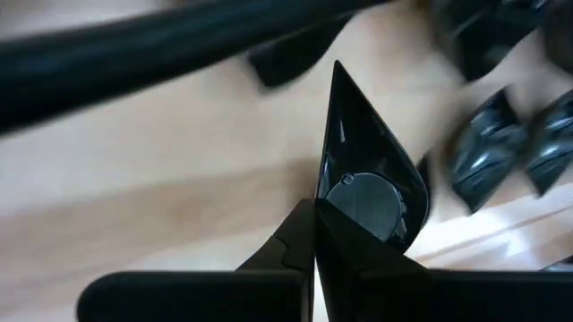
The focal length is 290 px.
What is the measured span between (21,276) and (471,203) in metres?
0.316

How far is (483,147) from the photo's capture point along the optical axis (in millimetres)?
237

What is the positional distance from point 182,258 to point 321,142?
0.392 ft

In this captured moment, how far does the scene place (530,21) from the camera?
19.5 centimetres

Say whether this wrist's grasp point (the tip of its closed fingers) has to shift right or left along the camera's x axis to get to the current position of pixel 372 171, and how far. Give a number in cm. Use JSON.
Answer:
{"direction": "right", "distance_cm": 2.0}

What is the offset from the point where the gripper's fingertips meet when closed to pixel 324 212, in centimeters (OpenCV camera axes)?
(0.1, -0.4, -1.8)

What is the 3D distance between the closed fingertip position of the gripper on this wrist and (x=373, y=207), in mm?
22

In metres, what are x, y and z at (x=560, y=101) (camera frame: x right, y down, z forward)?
(0.261, -0.060, 0.275)

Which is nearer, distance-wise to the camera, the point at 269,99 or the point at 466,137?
the point at 269,99

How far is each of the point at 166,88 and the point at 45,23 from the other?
2.14 inches

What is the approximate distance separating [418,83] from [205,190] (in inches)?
6.76

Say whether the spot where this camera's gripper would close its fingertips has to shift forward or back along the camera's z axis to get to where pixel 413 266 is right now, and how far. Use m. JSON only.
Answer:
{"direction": "back", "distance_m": 0.049}

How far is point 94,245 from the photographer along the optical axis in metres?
0.163

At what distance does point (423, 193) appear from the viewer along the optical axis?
0.350 ft

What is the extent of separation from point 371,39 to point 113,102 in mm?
158

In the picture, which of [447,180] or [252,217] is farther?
[447,180]

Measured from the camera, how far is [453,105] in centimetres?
23.8

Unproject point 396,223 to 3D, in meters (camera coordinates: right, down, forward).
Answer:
(0.039, 0.021, 0.105)

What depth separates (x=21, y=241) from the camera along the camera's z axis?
0.148m

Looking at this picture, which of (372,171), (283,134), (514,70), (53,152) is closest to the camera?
(372,171)

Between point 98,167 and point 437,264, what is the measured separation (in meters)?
0.318

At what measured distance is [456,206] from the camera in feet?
0.934

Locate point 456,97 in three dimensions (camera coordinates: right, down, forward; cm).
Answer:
(13.8, -5.4, 23.7)

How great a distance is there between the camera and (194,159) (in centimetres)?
16.9

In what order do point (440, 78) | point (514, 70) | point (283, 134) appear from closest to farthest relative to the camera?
point (283, 134)
point (440, 78)
point (514, 70)

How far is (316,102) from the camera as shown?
7.42 inches

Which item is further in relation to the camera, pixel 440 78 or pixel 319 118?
pixel 440 78
